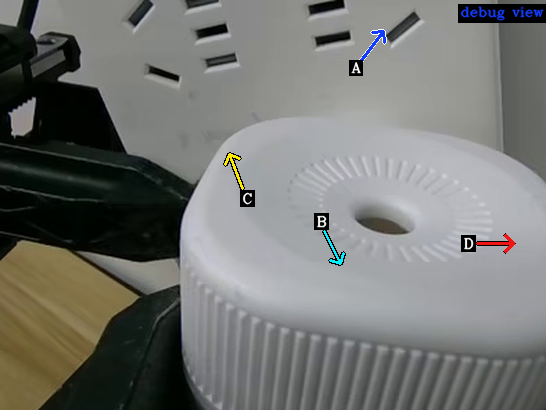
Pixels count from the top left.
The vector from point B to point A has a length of 0.061 meters.
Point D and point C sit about 0.045 meters from each other.
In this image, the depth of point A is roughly 0.107 meters.
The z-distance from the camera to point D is 0.072 meters.
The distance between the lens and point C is 0.088 meters.
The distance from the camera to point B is 0.064 meters.
